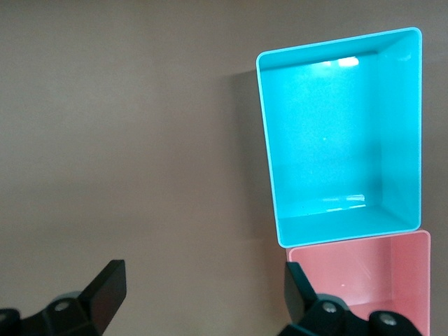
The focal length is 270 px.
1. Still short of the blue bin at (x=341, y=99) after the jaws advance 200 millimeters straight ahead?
Yes.
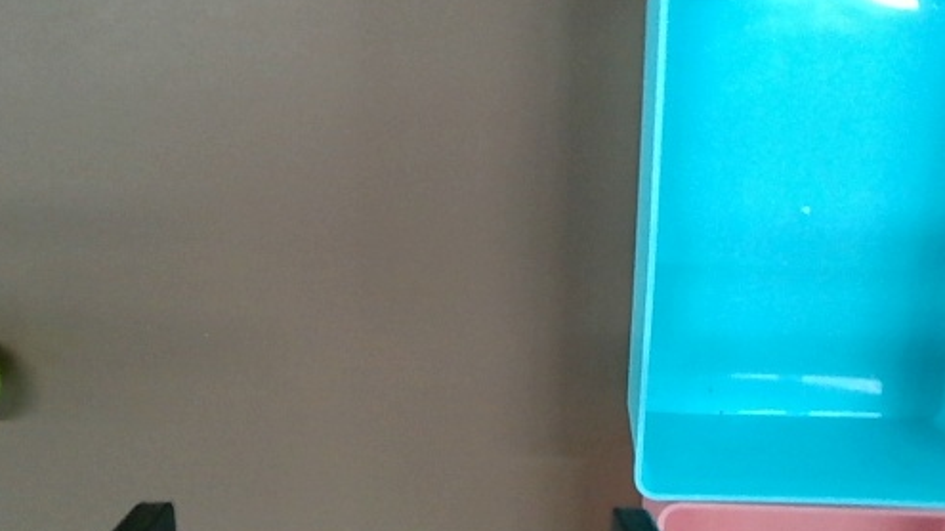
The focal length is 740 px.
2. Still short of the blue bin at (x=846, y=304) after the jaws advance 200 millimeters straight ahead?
Yes.
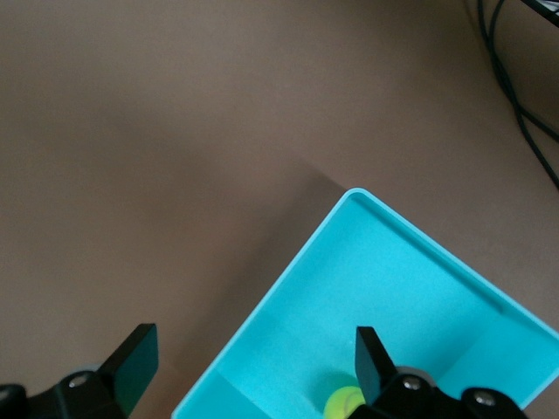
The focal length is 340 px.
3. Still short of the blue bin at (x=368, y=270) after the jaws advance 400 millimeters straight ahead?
No.
